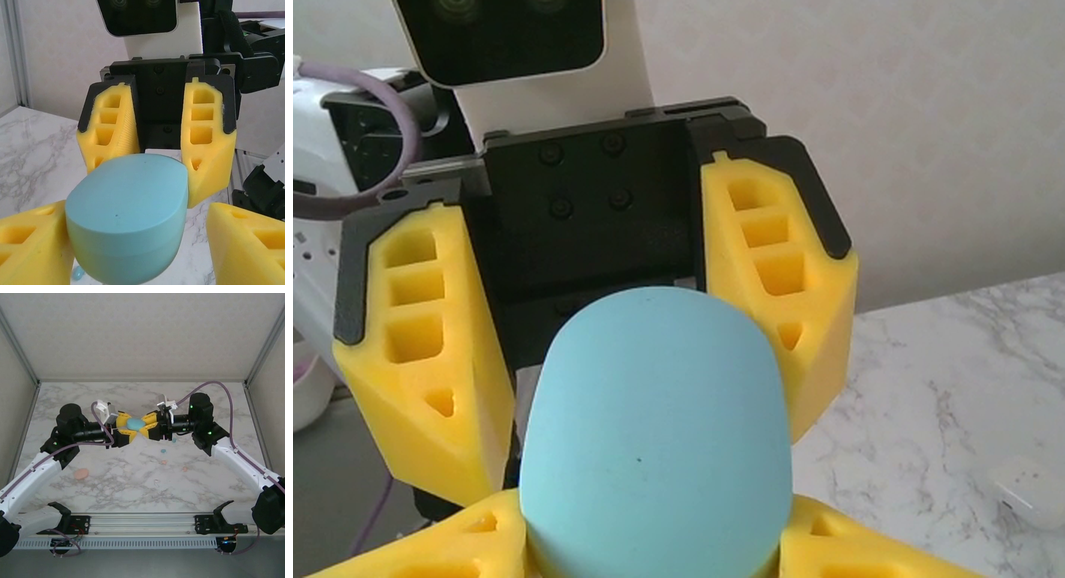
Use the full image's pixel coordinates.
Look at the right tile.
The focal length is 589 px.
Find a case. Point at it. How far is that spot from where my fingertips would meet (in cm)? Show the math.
Where the fingertips would meet: at (657, 521), depth ~ 9.4 cm
Case: at (657, 451), depth ~ 8.9 cm
Ahead = object depth - fingertip depth = 8.9 - 9.4 = -0.5 cm
Right of the fingertips ~ 0.0 cm
Down from the fingertips ~ -1.3 cm
Distance = sqrt(ahead**2 + right**2 + down**2) = sqrt((-0.5)**2 + 0.0**2 + (-1.3)**2) = 1.4 cm
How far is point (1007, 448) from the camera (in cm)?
48.2
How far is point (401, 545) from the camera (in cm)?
7.4
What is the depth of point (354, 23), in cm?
60.6
